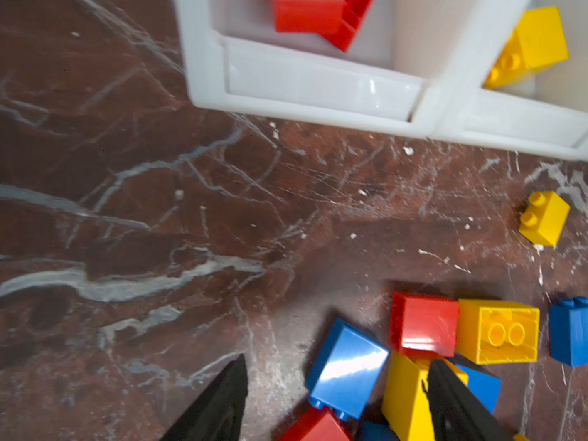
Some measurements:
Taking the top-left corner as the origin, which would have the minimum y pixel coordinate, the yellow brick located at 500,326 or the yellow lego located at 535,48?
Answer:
The yellow lego.
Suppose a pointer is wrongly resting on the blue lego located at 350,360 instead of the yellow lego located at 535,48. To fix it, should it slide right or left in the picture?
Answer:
Right.
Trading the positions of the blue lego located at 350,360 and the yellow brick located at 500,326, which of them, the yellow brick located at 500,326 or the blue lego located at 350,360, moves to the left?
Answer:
The yellow brick.
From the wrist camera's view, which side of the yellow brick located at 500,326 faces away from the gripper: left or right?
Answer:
Right.
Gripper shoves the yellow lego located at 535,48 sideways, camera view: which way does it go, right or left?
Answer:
Right.
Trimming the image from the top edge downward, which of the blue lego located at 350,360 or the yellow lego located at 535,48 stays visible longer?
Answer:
The blue lego.
